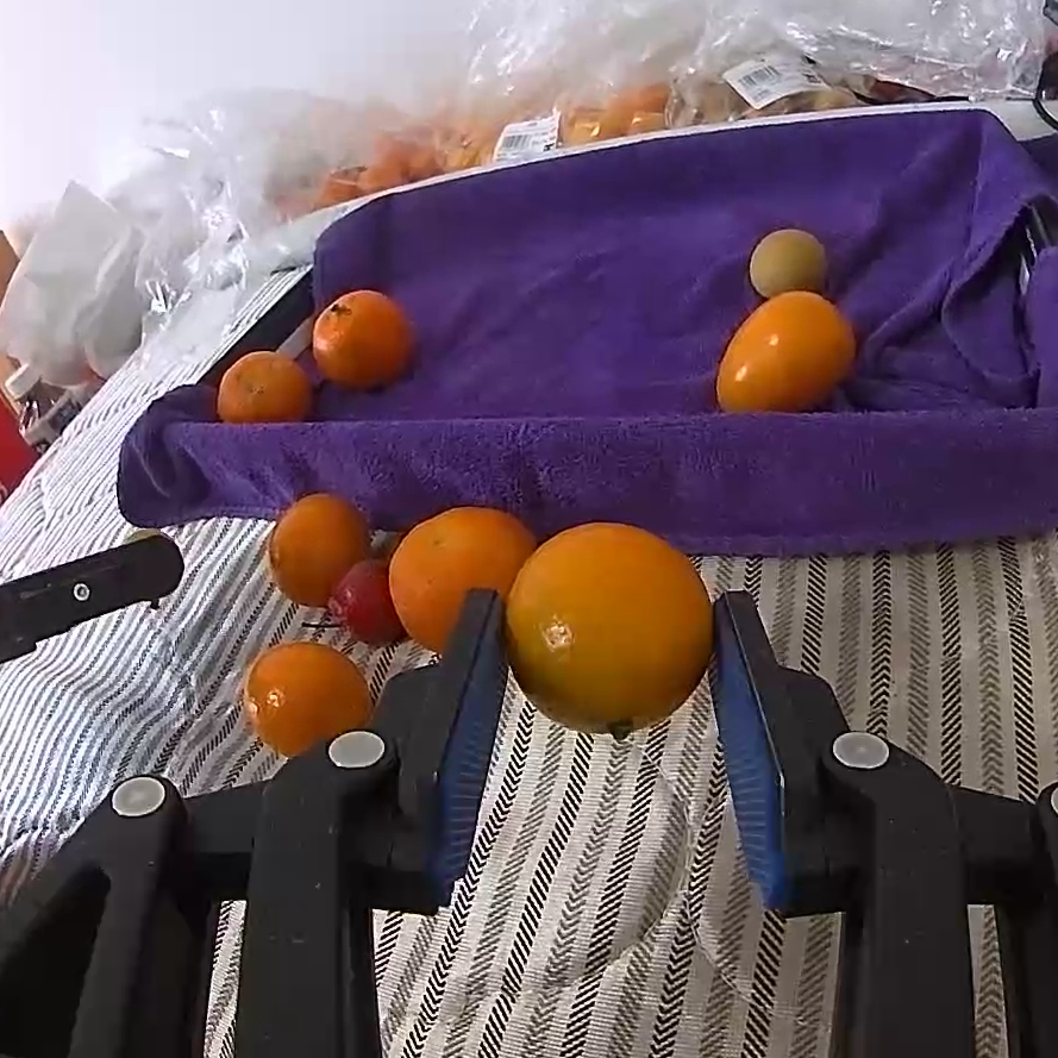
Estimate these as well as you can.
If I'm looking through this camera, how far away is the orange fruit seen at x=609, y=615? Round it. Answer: Roughly 0.10 m.
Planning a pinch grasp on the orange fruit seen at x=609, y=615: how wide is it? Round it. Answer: I'd estimate 0.03 m.
